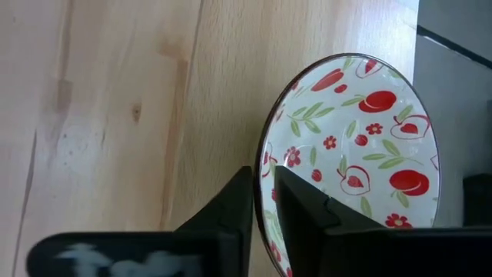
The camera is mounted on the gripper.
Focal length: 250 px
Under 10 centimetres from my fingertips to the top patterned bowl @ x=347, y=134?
Yes.
